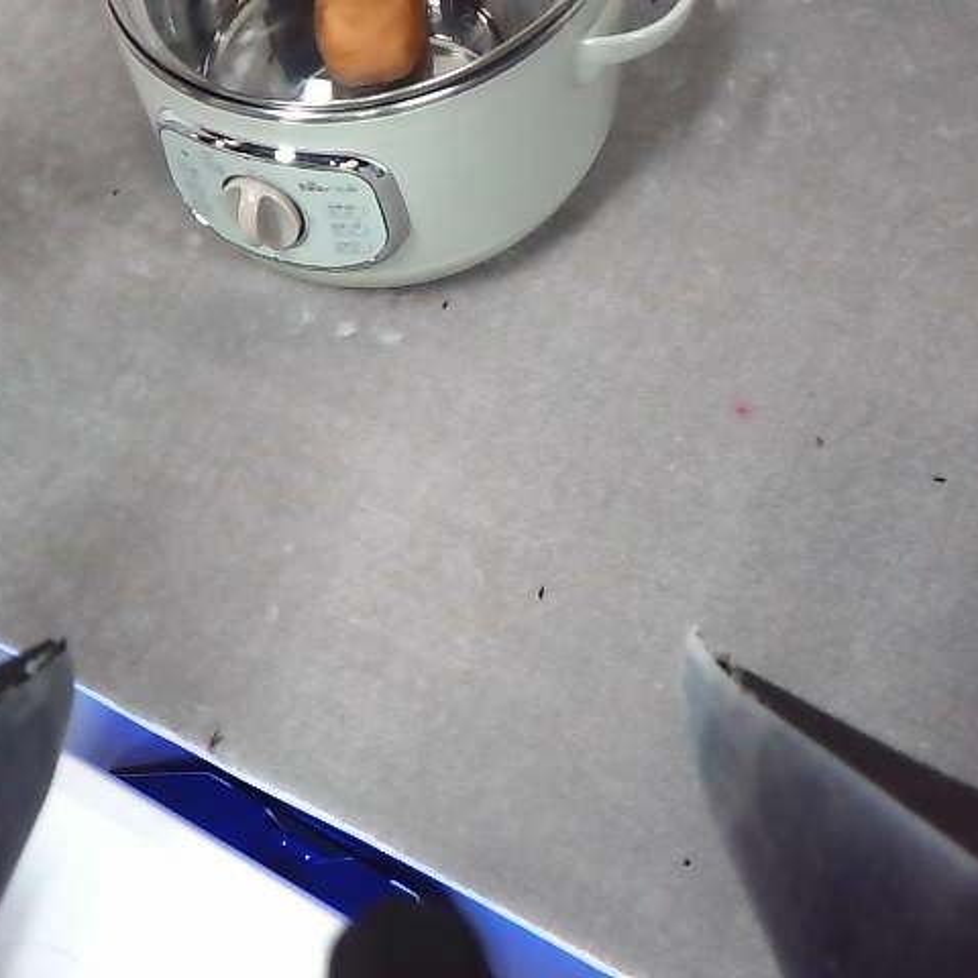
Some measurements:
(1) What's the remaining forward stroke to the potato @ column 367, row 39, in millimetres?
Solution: I'd say 373 millimetres.
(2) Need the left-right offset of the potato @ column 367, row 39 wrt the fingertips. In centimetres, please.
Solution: Around 1.1 centimetres to the left.
